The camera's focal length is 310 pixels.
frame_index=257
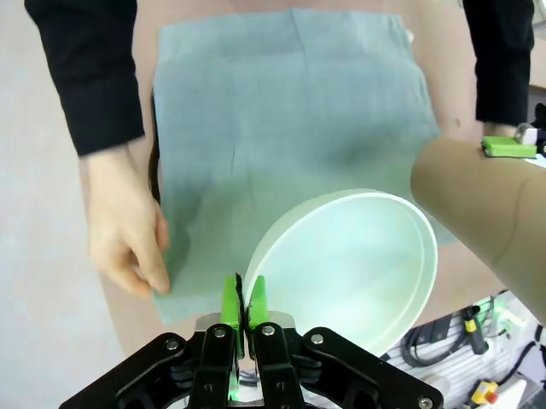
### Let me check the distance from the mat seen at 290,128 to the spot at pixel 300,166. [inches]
2.1

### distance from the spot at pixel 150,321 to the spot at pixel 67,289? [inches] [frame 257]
34.3

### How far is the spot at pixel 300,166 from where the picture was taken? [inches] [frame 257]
16.6

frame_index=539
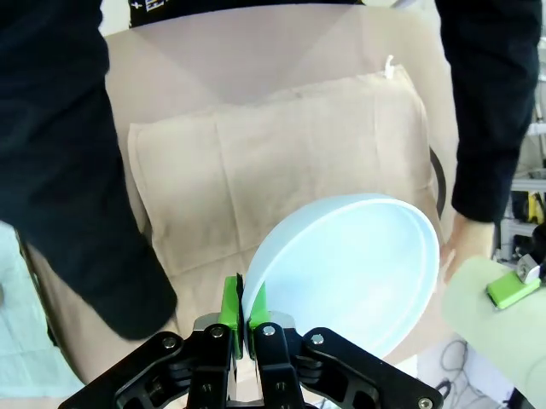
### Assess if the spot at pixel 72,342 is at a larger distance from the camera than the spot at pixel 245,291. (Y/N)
Y

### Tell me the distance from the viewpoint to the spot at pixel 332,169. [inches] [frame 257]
16.9

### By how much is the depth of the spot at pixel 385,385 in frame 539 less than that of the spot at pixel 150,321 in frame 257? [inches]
13.3

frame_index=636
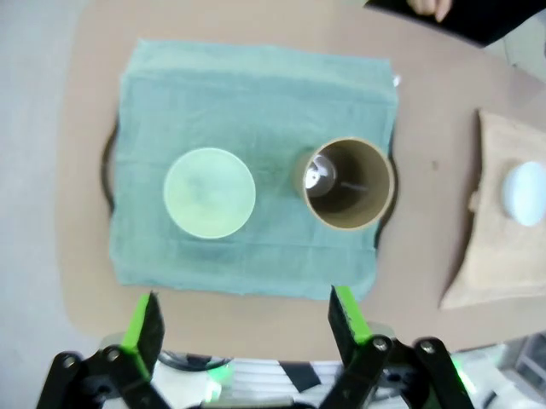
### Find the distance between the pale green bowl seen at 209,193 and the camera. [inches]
15.6

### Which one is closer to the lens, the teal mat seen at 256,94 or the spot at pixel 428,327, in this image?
teal mat seen at 256,94

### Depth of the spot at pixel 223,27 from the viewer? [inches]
15.7

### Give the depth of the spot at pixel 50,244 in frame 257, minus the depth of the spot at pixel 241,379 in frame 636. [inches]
12.9

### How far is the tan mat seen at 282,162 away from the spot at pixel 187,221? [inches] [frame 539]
5.4

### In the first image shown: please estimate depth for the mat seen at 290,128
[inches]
16.1

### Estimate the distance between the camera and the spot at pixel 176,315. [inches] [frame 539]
14.3

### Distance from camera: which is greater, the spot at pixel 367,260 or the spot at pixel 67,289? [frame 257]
spot at pixel 67,289

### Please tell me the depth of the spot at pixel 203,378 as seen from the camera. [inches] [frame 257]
3.2

